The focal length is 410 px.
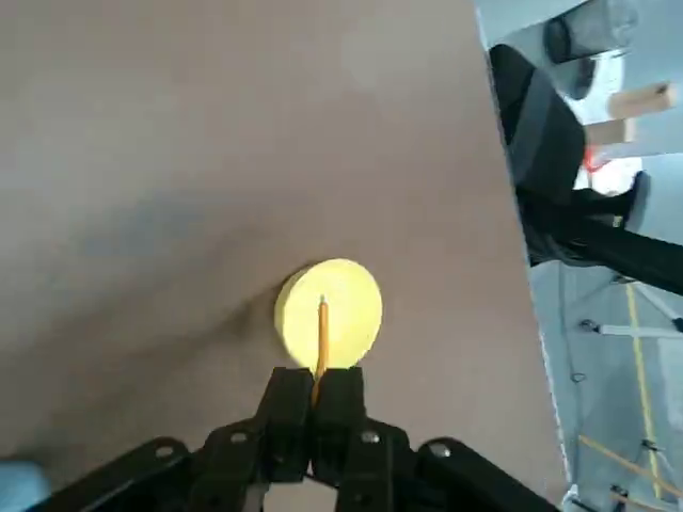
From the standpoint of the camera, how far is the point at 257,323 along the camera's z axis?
0.424 metres

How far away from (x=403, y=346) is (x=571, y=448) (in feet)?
7.631

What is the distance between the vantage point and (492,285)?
0.632m

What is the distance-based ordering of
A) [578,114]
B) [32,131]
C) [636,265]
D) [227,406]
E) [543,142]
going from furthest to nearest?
[578,114]
[543,142]
[636,265]
[227,406]
[32,131]

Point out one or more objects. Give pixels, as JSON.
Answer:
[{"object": "yellow bowl", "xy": [334, 312]}, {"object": "thin orange handle", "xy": [320, 339]}]

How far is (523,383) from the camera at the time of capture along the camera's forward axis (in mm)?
701

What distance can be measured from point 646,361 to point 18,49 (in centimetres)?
332.9

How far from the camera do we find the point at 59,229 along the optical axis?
1.064 feet

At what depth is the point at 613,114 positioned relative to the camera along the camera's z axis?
1.930 metres

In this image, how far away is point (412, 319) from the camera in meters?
0.544

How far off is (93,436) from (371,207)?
1.170ft

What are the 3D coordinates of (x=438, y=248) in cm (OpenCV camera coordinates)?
(12.6, -1.7, 56.0)

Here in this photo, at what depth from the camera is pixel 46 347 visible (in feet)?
1.068

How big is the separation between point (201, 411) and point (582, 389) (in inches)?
97.34

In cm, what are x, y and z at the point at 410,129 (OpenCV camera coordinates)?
(8.2, -16.4, 51.5)

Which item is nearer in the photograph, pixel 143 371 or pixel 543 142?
pixel 143 371

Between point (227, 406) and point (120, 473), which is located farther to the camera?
point (227, 406)

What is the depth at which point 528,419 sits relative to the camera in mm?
722
